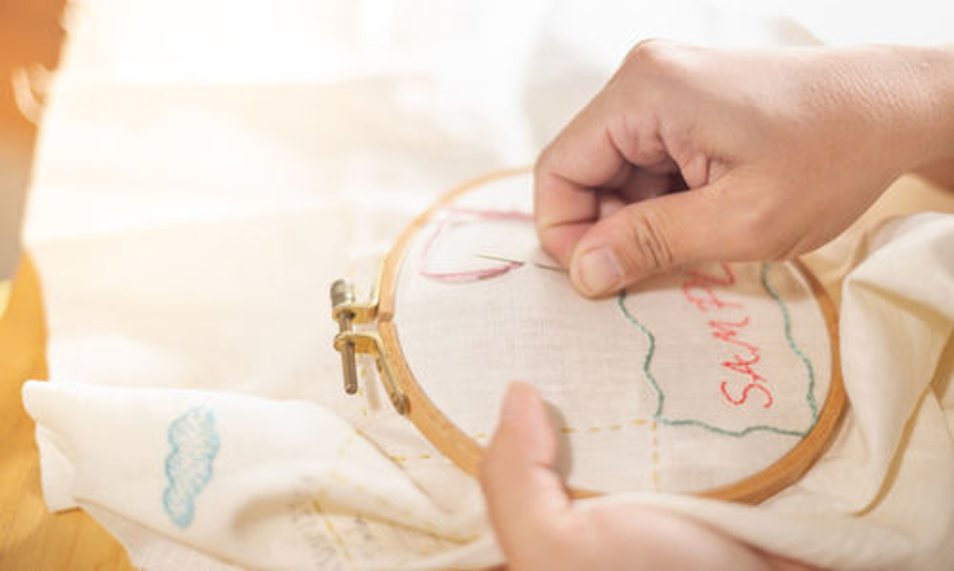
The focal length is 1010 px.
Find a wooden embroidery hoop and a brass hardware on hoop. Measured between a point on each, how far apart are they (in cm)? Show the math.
Wooden embroidery hoop: at (470, 447), depth ≈ 30.0 cm
Brass hardware on hoop: at (361, 342), depth ≈ 32.1 cm
Gap in the image plane ≈ 4.6 cm
Depth gap = 32.1 − 30.0 = 2.1 cm
Total distance = √(gap in the image plane² + depth gap²) = √(4.6² + 2.1²) = 5.1 cm
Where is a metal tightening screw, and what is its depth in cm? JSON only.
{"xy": [346, 327], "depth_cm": 32.9}
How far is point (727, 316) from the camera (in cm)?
33.5
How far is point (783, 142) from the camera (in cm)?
30.5
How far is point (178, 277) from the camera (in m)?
0.39
